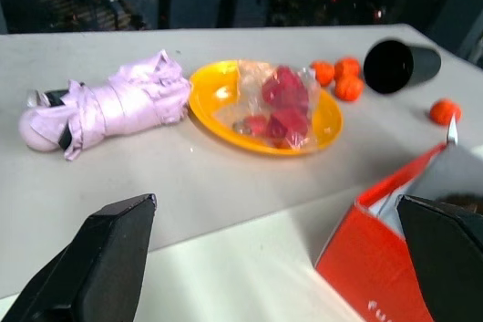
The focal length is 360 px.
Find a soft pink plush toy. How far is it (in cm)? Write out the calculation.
Location: (110, 108)
Opposite edges: (23, 138), (186, 79)
Apparent size = sqrt((186 - 23)**2 + (138 - 79)**2) = 173 px
Physical size ~ 16.5 cm
Depth = focal length * physical size / apparent size = 360 * 16.5 / 173 = 34.3 cm
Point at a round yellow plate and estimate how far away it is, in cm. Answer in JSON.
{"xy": [219, 104], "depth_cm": 43.7}
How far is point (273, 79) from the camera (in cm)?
43.1
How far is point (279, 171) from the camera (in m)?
0.383
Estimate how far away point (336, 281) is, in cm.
27.9
